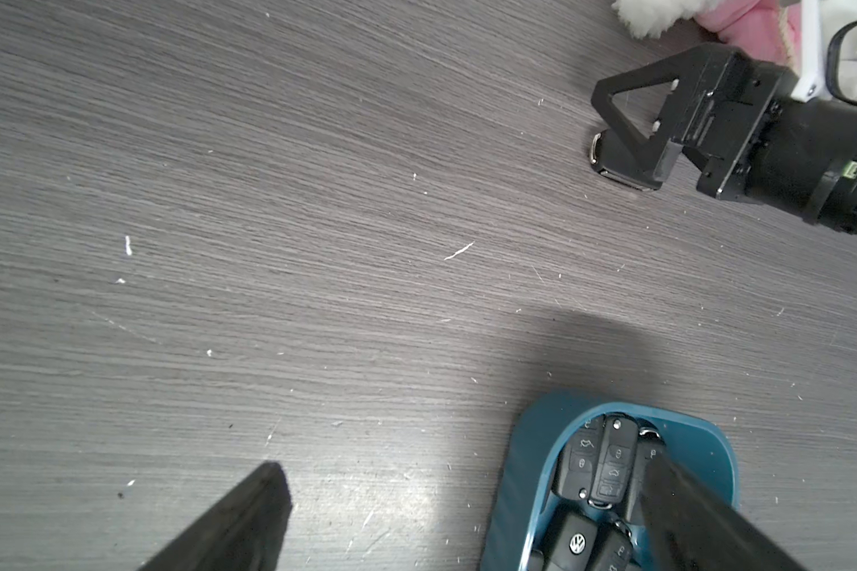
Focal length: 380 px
how far forward along the approach axis is the black car key seen at [571, 533] relative to the finger tips
Use centimeters. Tell me briefly.
Approx. 10.1 centimetres.
Left/right offset of the black car key seen at [571, 533] with respect to the end effector (centimeters)? Tell me briefly.
That's 8.0 centimetres to the right.
which way in the cam pic up or down so the jaws face the black car key seen at [571, 533]
Tell me briefly.
I'd say down.
